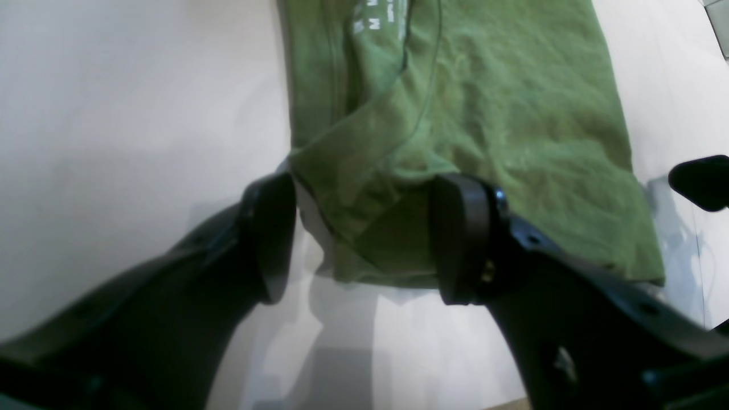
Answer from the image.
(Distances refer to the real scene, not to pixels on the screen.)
How much is the distance from the spot at pixel (51, 253) to the spot at pixel (514, 389)? Answer: approximately 20.8 cm
How much farther than the spot at pixel (328, 149) is the spot at pixel (514, 389) from the camera? Answer: approximately 3.9 cm
Relative to the camera, is the spot at pixel (500, 46) nearer than the spot at pixel (36, 104)? True or false? Answer: false
Using depth, how far is the spot at pixel (500, 46) from the spot at pixel (36, 104)? Answer: approximately 22.4 cm
How far is the spot at pixel (316, 187) from where the picture was taken? Answer: approximately 12.9 cm
